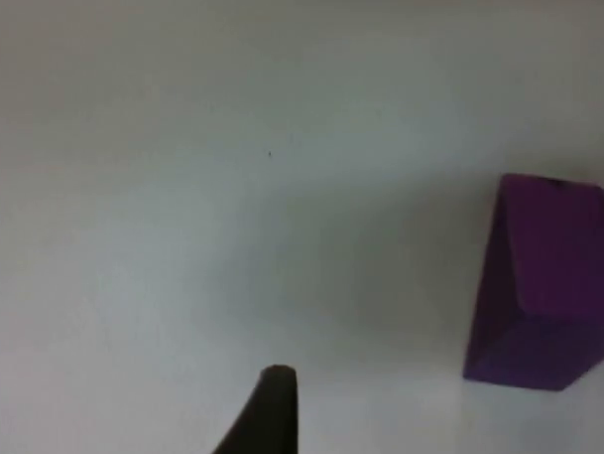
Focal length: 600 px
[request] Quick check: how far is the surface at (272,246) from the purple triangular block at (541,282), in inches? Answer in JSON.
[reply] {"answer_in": 2.8}
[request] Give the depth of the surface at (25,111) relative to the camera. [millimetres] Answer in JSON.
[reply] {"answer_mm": 162}
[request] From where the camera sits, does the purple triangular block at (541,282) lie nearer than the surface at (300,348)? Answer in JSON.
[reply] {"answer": true}
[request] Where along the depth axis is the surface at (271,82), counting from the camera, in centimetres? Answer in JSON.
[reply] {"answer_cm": 16.5}
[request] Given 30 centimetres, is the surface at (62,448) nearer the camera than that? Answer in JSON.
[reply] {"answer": true}
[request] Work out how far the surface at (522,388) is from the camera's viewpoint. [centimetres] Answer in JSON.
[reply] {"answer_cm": 17.9}
